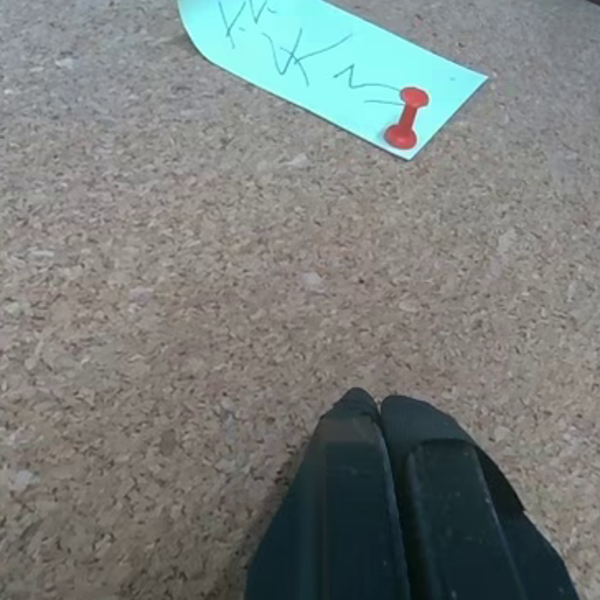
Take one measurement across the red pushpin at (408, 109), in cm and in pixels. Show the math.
Actual size ≈ 1.4 cm
Opposite edges: (396, 148), (416, 88)
Size in pixels = sqrt((416 - 396)^2 + (148 - 88)^2) = 63 px
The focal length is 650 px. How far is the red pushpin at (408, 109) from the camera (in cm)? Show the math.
Depth = focal length * actual size / size in pixels = 650 * 1.4 / 63 = 14.4 cm
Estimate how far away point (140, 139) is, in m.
0.140
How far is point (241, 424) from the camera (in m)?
0.104
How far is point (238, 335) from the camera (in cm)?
11.4
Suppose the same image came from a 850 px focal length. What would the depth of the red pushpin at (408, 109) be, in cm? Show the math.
Depth = focal length * actual size / size in pixels = 850 * 1.4 / 63 = 18.9 cm
